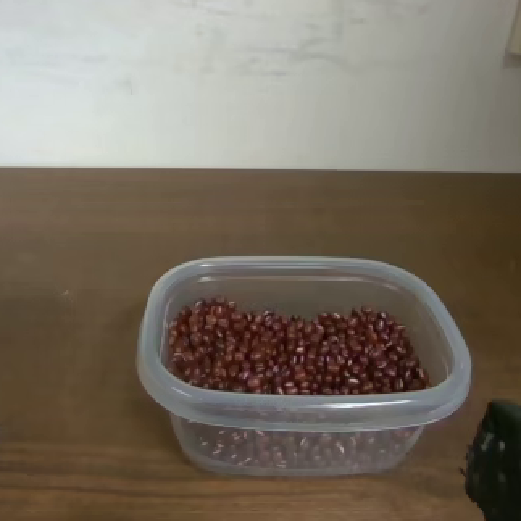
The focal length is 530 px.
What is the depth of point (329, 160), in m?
0.63
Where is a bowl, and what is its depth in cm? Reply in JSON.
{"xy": [336, 434], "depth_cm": 24.4}
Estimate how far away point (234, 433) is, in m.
0.24
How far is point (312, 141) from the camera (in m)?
0.62
